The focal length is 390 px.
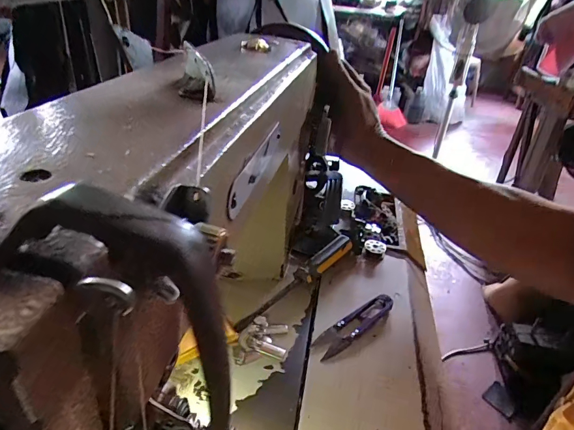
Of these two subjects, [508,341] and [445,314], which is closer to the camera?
[508,341]

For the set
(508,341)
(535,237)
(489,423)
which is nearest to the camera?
(535,237)

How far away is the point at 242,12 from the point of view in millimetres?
928

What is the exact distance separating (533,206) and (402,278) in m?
0.148

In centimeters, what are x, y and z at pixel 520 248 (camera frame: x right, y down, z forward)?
(23.4, 3.4, 39.4)

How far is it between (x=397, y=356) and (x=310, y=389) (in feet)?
0.287

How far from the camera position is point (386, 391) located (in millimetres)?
311

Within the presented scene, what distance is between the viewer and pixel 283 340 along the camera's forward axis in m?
0.343

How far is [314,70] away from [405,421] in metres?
0.330

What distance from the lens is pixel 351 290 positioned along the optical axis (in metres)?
0.418

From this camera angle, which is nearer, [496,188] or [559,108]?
[496,188]

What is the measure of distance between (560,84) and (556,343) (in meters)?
0.892

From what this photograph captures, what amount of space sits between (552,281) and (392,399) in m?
0.197

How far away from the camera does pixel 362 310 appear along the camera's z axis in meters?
0.380

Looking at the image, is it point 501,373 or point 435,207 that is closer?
point 435,207

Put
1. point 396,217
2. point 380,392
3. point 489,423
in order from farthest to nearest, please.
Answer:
1. point 489,423
2. point 396,217
3. point 380,392

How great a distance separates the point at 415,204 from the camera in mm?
453

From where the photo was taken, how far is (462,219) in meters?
0.420

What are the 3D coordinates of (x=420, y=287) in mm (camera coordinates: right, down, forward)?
(148, 81, 435)

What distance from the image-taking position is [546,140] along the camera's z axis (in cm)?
144.4

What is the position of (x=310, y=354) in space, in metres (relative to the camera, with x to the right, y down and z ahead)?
(0.020, 0.119, 0.334)

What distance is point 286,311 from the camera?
0.371m

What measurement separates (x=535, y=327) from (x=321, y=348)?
3.811ft
